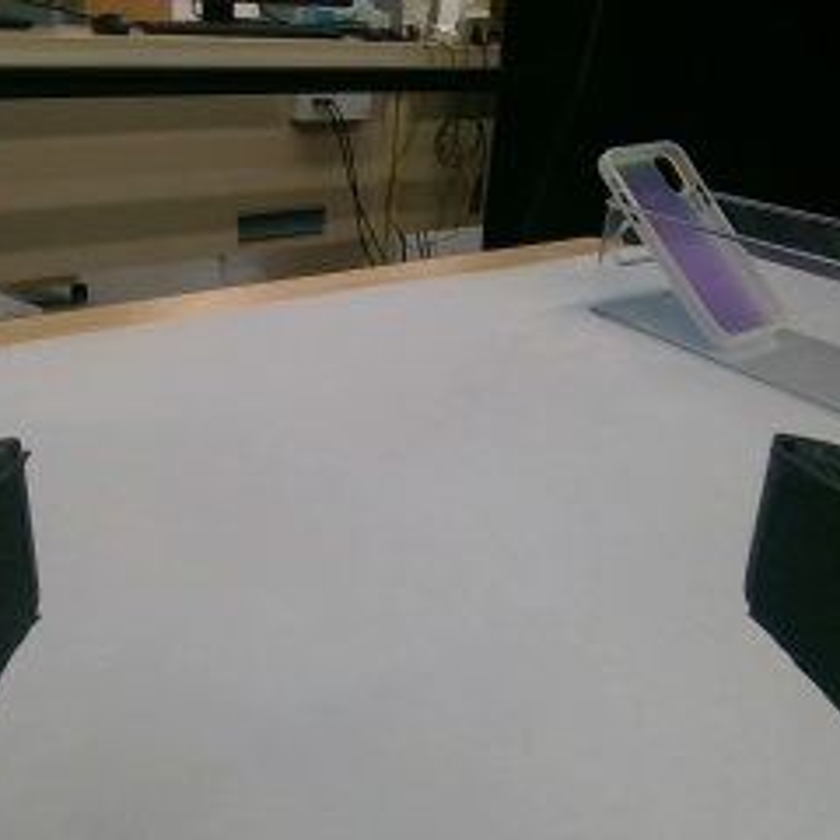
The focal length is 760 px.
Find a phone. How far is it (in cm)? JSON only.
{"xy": [649, 176], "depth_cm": 49.0}
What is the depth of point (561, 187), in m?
1.348
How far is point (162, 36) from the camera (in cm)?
139.0
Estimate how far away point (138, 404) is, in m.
0.366
